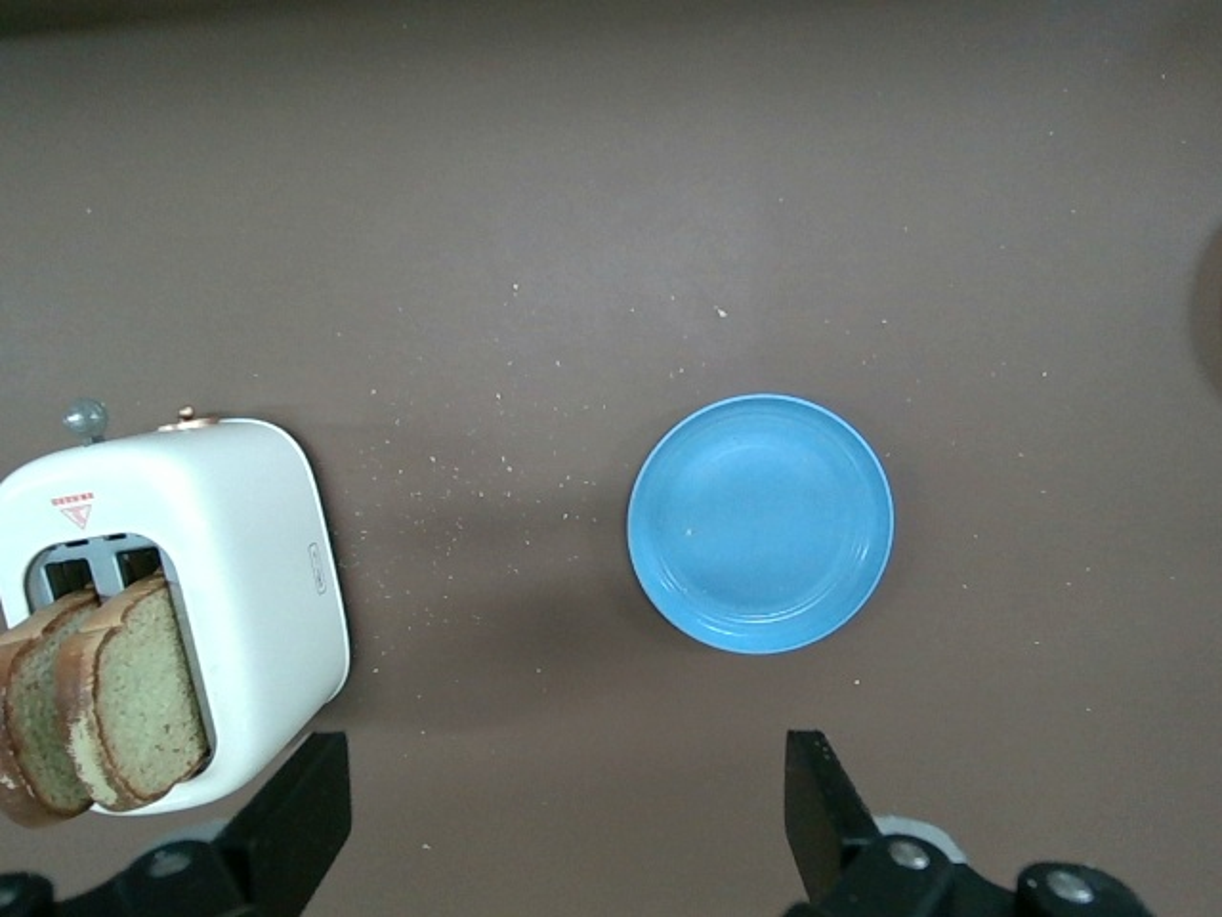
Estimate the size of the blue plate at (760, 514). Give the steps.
Real size ≈ 19.6 cm
Edges: (629, 523), (892, 523)
Size in the image = 892 − 629 = 263 px
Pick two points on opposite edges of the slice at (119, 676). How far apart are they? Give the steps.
Real size ≈ 10.5 cm
Edges: (101, 606), (152, 802)
Size in the image = √((152 − 101)² + (802 − 606)²) = 203 px
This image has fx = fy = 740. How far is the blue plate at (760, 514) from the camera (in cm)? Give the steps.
Depth = focal length × real size / size in the image = 740 × 19.6 / 263 = 55.1 cm
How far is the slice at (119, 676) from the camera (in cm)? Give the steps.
Depth = focal length × real size / size in the image = 740 × 10.5 / 203 = 38.3 cm
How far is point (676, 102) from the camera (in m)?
0.531
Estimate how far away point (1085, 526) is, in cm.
57.2
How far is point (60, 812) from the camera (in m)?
0.373
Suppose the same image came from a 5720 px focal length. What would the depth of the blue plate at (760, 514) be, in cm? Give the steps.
Depth = focal length × real size / size in the image = 5720 × 19.6 / 263 = 426.3 cm
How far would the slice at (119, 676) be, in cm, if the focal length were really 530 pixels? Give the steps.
Depth = focal length × real size / size in the image = 530 × 10.5 / 203 = 27.4 cm
